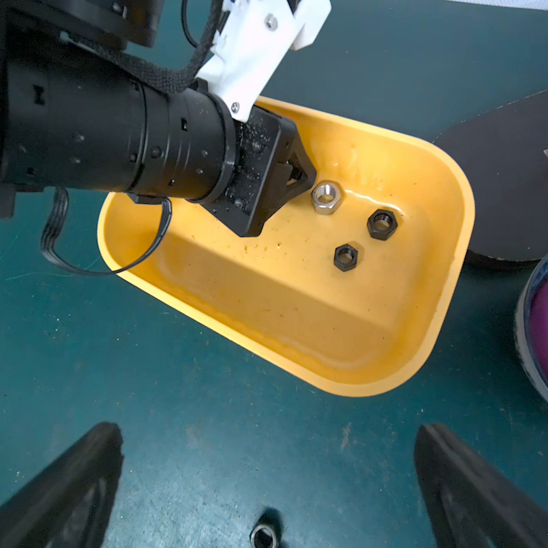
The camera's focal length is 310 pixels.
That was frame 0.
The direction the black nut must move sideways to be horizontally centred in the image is left.
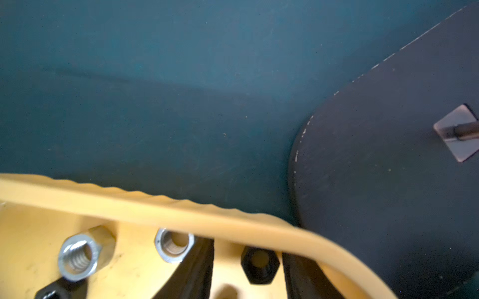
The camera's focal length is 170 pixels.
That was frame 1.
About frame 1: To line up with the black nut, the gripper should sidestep left.
